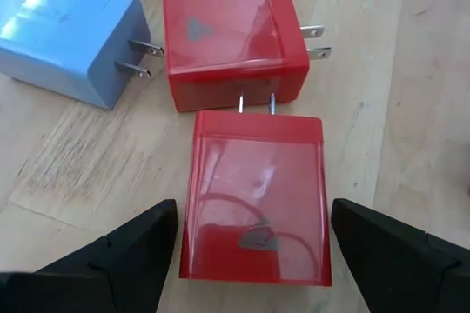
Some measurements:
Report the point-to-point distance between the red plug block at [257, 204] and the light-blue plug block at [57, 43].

roughly 9.2 centimeters

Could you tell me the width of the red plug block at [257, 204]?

roughly 4.4 centimeters

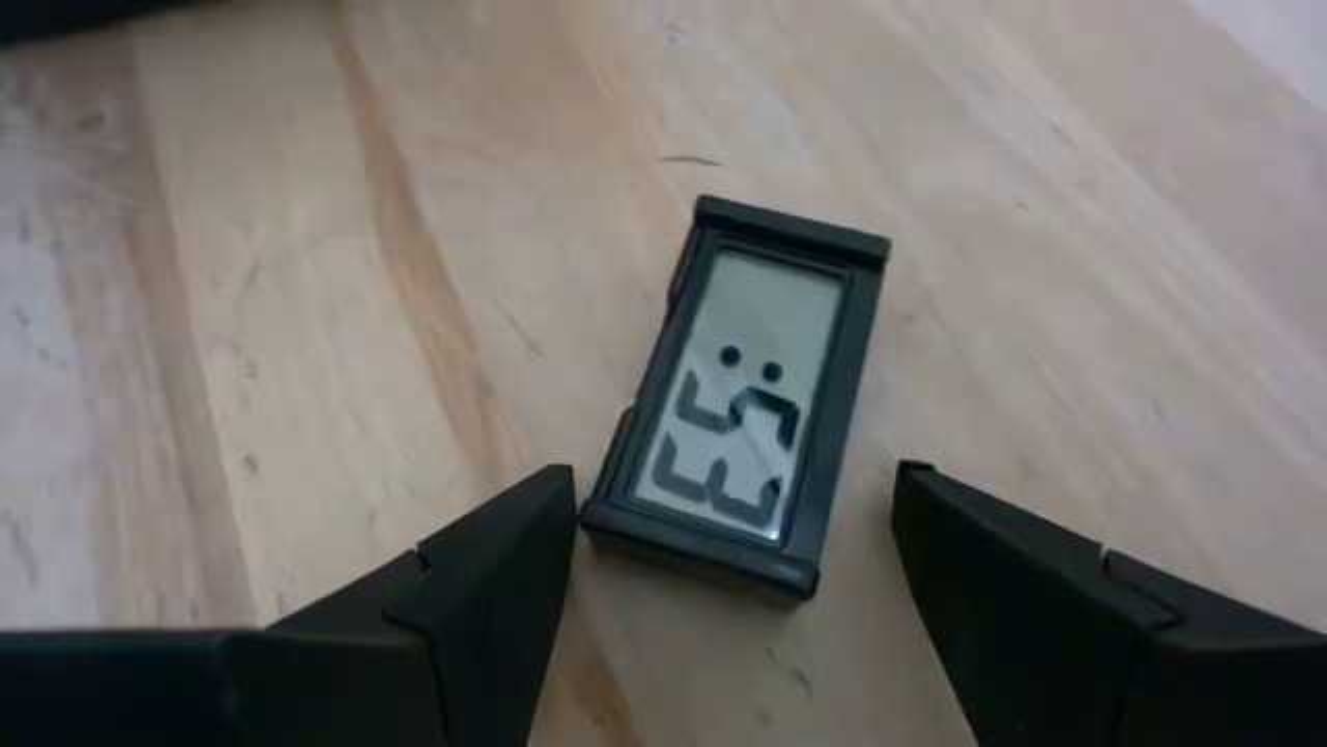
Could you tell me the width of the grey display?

roughly 3.2 centimeters

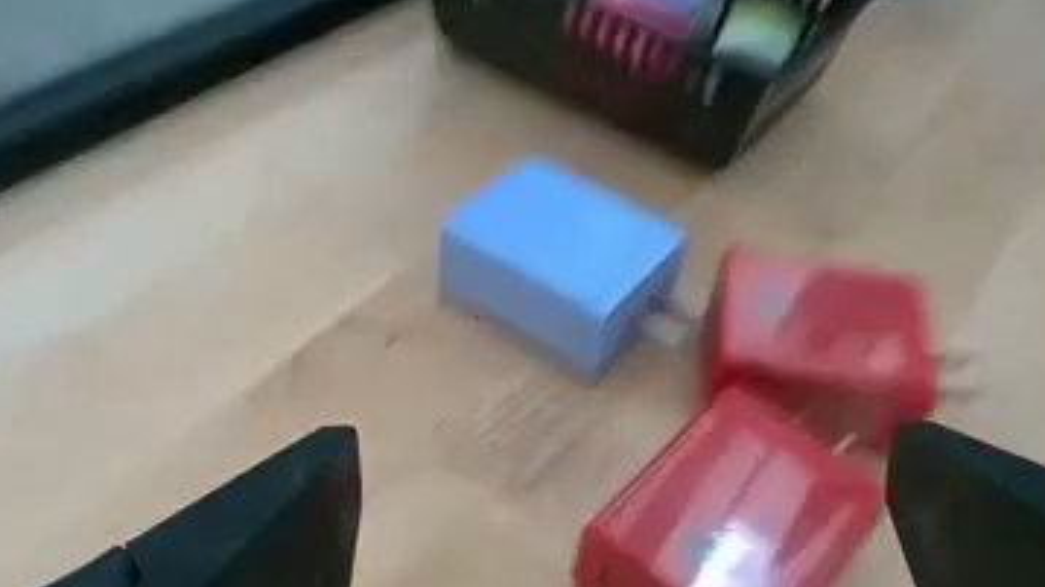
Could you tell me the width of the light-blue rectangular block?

roughly 6.1 centimeters

